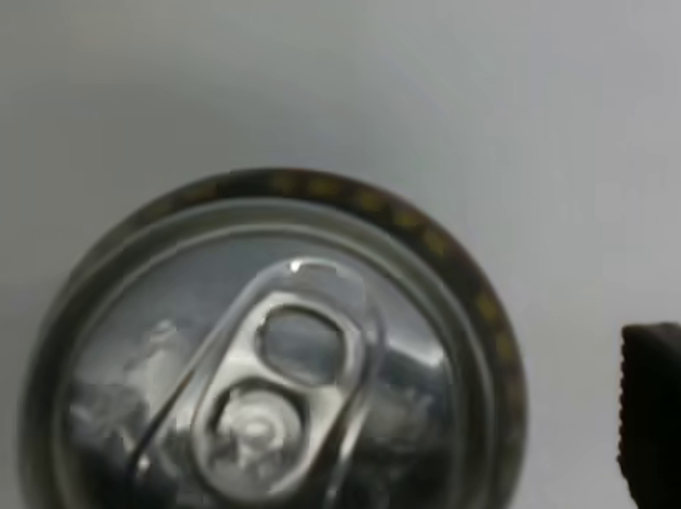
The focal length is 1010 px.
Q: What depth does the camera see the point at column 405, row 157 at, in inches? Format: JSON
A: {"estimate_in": 9.2}
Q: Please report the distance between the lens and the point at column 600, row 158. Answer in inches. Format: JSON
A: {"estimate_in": 9.2}
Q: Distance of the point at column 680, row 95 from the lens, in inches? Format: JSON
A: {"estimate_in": 9.2}
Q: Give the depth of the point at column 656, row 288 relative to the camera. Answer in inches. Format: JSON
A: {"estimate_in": 9.0}
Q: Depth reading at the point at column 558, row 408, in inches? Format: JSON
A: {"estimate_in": 9.0}
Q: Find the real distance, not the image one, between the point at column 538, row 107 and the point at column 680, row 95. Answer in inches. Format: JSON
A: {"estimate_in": 1.3}
